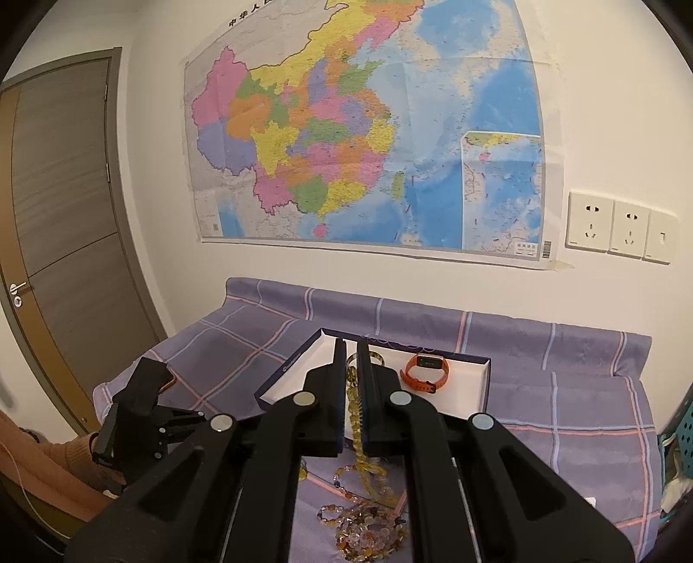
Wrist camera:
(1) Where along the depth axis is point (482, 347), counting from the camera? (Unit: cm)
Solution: 42.2 cm
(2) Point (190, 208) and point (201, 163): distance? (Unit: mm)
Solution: 181 mm
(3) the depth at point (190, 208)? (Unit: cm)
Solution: 76.2 cm
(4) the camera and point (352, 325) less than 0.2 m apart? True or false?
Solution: false
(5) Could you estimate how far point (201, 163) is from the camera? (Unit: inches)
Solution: 25.6 in
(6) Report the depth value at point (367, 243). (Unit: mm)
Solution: 494 mm
